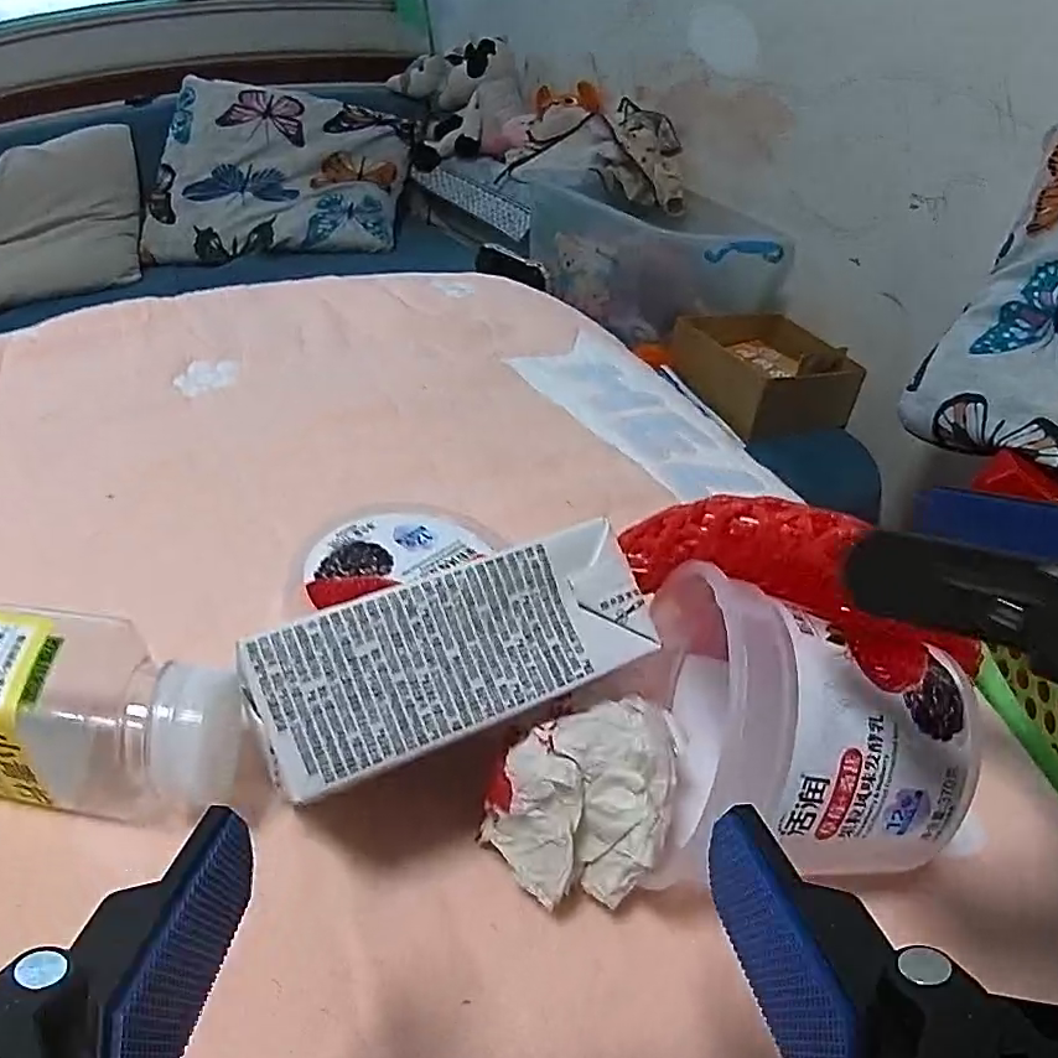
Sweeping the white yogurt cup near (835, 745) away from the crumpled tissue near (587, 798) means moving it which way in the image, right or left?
right

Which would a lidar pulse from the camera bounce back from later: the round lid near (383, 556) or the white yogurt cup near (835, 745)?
the round lid

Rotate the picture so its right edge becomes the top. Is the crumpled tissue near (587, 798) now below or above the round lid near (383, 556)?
above

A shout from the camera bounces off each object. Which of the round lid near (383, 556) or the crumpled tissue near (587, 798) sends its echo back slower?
the round lid

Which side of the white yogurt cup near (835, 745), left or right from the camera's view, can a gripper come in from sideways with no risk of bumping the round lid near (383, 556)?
right

